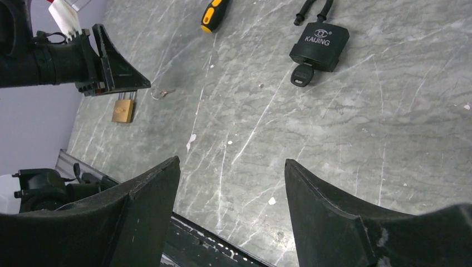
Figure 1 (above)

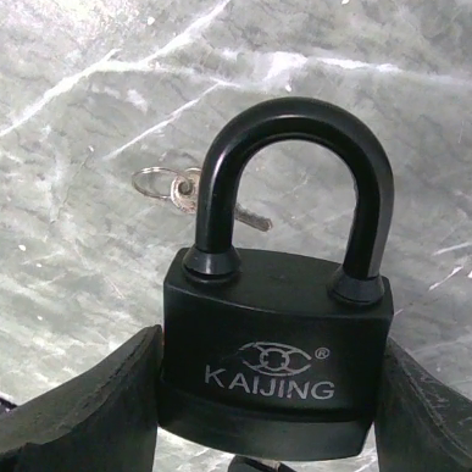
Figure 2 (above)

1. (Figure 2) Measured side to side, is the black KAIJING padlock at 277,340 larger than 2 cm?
Yes
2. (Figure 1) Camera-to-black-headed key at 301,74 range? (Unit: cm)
29.2 cm
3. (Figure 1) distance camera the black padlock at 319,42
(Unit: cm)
27.8 cm
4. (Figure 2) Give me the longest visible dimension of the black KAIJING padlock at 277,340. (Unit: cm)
8.5 cm
